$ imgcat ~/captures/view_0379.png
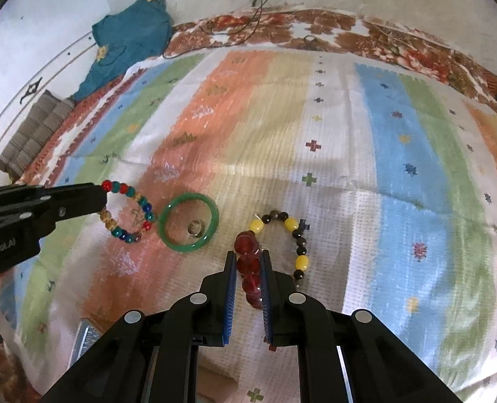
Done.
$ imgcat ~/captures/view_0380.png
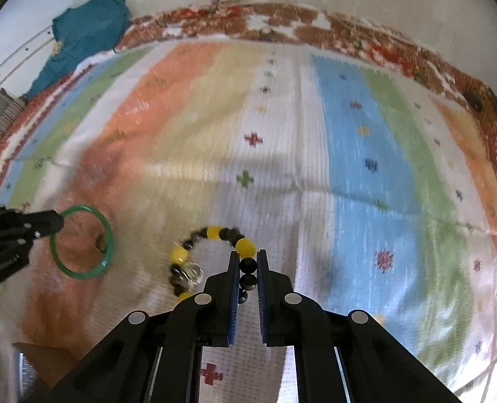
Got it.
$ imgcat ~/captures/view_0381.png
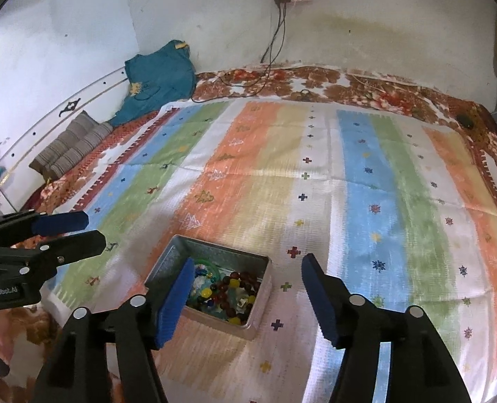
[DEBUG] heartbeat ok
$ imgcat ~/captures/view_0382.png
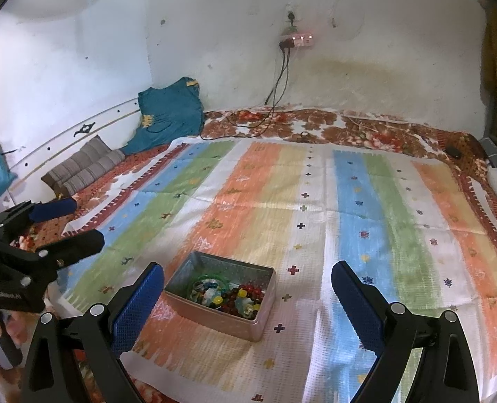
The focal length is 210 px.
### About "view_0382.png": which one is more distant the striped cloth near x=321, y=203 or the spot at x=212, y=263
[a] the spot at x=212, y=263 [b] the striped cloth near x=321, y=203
[b] the striped cloth near x=321, y=203

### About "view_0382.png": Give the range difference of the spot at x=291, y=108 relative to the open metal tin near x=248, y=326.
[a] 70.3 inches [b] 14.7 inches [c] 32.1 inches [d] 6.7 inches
[c] 32.1 inches

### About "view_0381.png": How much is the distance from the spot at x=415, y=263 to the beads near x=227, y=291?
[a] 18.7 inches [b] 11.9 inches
[b] 11.9 inches

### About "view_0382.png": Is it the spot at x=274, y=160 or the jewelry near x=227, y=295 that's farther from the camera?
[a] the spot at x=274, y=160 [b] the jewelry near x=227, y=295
[a] the spot at x=274, y=160

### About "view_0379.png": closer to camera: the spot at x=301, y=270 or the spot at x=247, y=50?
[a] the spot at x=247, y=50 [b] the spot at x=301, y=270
[b] the spot at x=301, y=270

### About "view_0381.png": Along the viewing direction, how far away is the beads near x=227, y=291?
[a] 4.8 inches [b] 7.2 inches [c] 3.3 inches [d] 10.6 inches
[d] 10.6 inches

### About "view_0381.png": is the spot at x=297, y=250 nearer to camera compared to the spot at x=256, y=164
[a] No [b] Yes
[b] Yes

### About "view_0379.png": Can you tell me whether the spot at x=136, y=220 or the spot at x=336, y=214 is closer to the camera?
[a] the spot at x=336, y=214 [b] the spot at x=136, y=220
[a] the spot at x=336, y=214

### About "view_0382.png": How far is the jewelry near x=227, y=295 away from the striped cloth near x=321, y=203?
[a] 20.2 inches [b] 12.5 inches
[b] 12.5 inches

